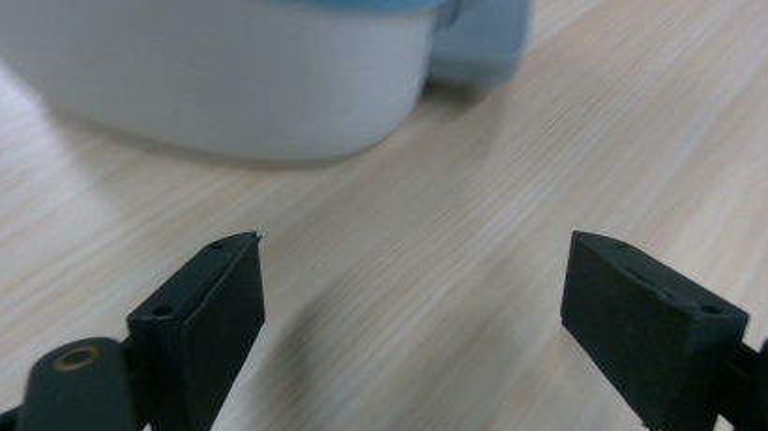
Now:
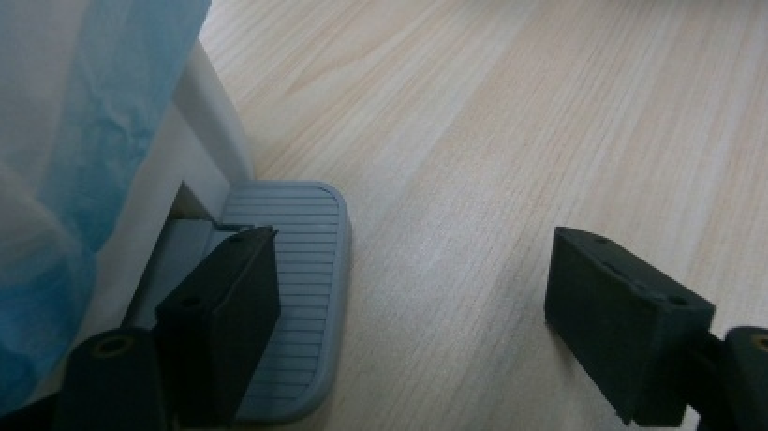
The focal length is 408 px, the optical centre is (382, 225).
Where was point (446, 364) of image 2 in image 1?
[569, 134]
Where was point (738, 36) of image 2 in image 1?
out of view
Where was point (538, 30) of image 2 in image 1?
out of view
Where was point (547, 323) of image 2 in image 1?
on the gripper
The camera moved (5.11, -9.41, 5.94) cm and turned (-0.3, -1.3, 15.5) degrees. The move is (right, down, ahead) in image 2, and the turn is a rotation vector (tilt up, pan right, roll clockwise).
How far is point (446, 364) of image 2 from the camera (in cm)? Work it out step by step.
Match in image 1: (569, 134)
Lens distortion: small
Corrected for the turn = (569, 134) rotated by (0.3, 1.3, -15.5) degrees = (549, 82)
Parallax in y = 82 - 364 = -282 px
Pixels from centre = 82 - 225 = -143 px
Depth = (focal length * move down - pixels from centre * move ahead) / parallax = (408 * (-9.41) - (-143) * 5.94) / (-282) = (-3839.28 - (-849.42)) / (-282) = -2989.86 / (-282) = 10.6 cm
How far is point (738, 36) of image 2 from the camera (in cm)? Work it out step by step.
Match in image 1: out of view, so can't triangulate
Depth ~ 15.6 cm
